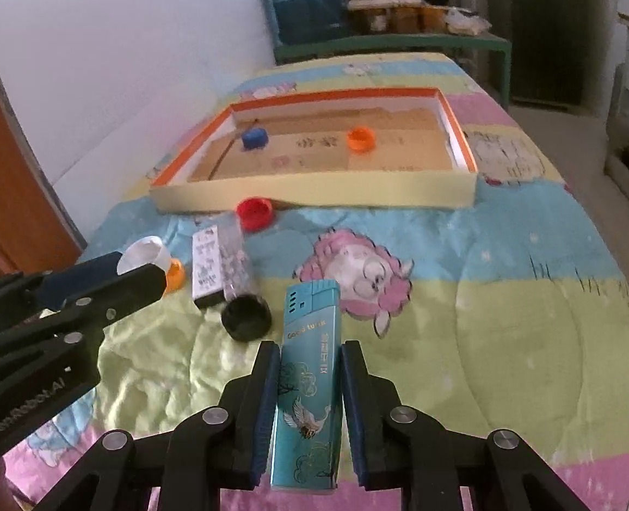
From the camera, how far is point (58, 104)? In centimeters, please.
26.2
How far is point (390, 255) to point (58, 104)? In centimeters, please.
37.6
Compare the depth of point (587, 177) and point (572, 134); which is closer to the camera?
point (587, 177)
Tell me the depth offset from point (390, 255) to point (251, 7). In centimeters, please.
54.4
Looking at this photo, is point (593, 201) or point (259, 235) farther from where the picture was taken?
point (593, 201)
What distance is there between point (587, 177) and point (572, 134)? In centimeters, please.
48.9
